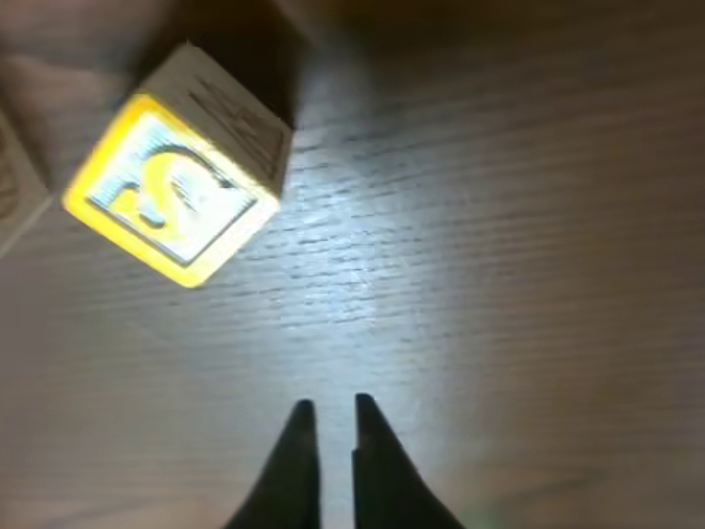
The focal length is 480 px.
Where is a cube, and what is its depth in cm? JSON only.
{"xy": [175, 190], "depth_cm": 7.7}
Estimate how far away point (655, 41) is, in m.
0.094
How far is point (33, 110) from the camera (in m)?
0.107
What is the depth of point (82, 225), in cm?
12.6
